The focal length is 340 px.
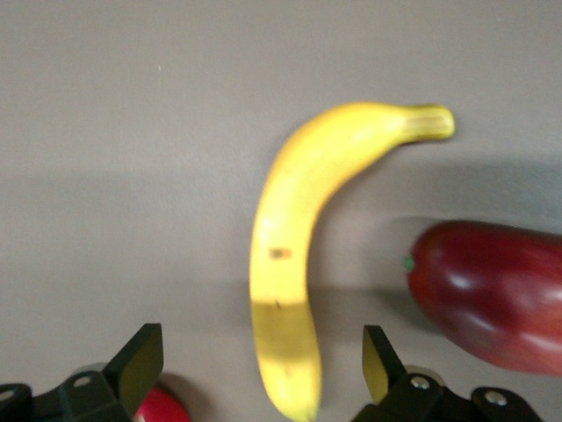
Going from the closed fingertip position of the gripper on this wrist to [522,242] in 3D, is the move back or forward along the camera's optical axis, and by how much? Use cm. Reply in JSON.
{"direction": "back", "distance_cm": 2.3}

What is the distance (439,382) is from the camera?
4.18 inches

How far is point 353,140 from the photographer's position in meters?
0.167

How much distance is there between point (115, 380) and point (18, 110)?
23.2cm

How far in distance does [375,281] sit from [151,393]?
0.159 meters

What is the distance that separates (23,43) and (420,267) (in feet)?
0.985

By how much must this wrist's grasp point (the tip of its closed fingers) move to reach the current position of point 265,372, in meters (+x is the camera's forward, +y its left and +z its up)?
(0.021, 0.000, -0.024)

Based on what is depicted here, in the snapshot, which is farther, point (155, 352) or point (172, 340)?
point (172, 340)

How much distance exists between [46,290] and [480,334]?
0.284 m

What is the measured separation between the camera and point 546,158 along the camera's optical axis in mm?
174

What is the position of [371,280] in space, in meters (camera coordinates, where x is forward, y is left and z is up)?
(0.201, -0.052, -0.039)

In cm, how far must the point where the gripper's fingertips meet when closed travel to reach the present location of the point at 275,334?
1.7

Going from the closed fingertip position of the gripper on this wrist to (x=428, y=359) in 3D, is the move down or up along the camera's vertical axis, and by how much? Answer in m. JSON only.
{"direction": "down", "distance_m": 0.022}

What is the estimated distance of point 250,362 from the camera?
0.222 m

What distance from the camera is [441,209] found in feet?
0.618

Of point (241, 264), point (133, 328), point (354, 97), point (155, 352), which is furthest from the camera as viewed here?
point (133, 328)

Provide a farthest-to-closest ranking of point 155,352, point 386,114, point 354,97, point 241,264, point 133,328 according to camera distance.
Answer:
point 133,328, point 241,264, point 354,97, point 386,114, point 155,352

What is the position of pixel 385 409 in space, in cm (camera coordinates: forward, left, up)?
(8.6, -2.6, -5.0)

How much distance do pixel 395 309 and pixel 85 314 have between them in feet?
0.713

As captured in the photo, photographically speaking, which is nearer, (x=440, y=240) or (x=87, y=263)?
(x=440, y=240)

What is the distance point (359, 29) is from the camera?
7.50 inches

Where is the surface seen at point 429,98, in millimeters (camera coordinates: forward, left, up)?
(186, -80, 64)

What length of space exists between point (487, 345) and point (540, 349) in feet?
0.059

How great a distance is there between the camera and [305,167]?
0.559 feet

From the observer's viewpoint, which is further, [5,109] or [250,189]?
[5,109]

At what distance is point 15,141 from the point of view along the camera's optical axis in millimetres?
249

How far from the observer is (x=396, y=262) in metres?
0.197
